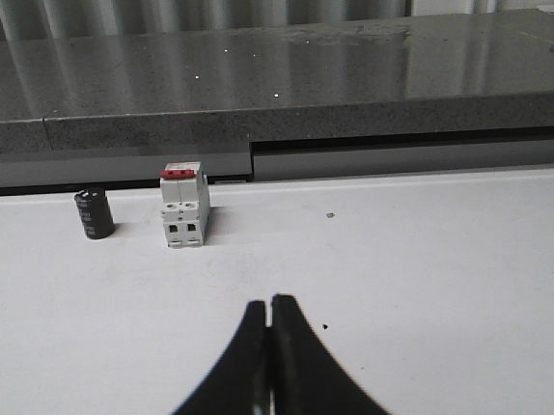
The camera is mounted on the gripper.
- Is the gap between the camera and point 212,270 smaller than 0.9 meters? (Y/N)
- Y
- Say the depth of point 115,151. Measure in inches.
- approx. 21.9 inches
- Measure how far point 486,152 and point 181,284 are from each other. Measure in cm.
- approx. 39.6 centimeters
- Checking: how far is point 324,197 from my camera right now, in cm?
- approx. 54.3 centimeters
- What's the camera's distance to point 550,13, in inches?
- approx. 38.0 inches
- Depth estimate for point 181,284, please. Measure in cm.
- approx. 41.8 centimeters
